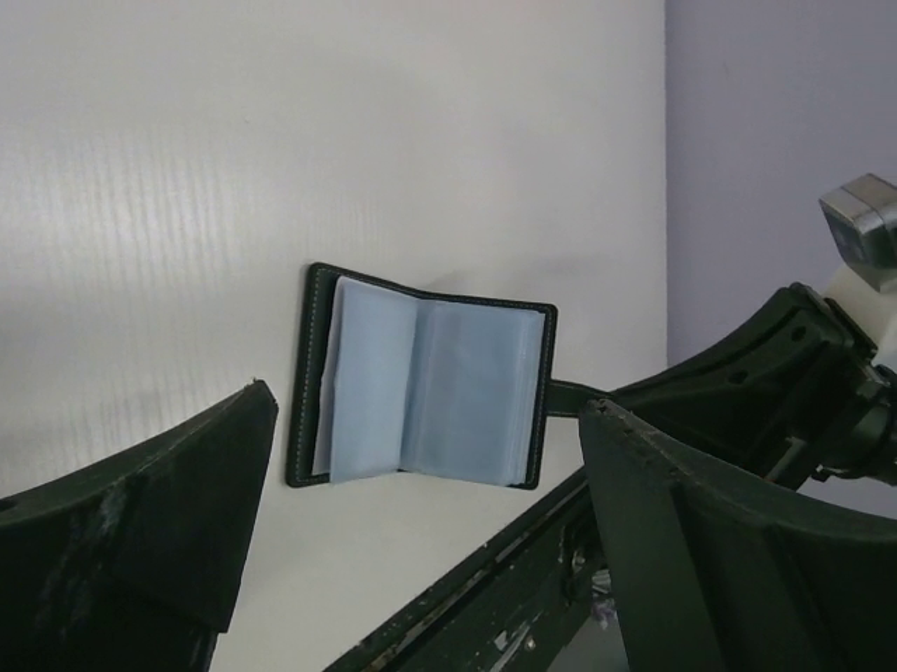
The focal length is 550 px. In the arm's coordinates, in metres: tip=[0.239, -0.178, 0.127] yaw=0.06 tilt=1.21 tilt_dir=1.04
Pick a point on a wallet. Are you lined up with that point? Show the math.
Wallet: at (418, 381)
Where the gripper would land if lowered straight down: (201, 393)
Gap right in the picture ≈ 0.118 m
Gap up in the picture ≈ -0.001 m
Picture right, in the arm's axes = (cos(yaw), sin(yaw)) = (cos(0.06), sin(0.06)) = (0.998, 0.060)
Picture up, in the arm's axes = (-sin(yaw), cos(yaw)) = (-0.060, 0.998)
Move = gap right · picture right + gap up · picture up = 0.118 · (0.998, 0.060) + (-0.001) · (-0.060, 0.998) = (0.118, 0.006) m
Target = tip + move = (0.239, -0.178) + (0.118, 0.006) = (0.357, -0.172) m
Distance to move = √(0.118² + 0.006²) = 0.118 m
Lined up (within 0.02 m)? 0.118 ≥ 0.02, so no
